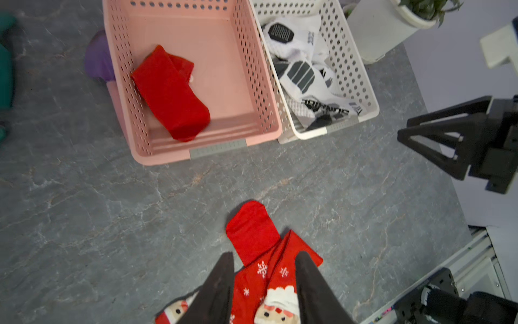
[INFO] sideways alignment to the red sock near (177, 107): 14 centimeters to the left
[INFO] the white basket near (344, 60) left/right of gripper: Right
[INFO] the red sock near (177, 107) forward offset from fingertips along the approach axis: 25 centimeters
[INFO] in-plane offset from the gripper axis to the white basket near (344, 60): 18 centimeters to the right, 9 centimeters up
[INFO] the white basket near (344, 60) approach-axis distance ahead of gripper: 39 centimeters
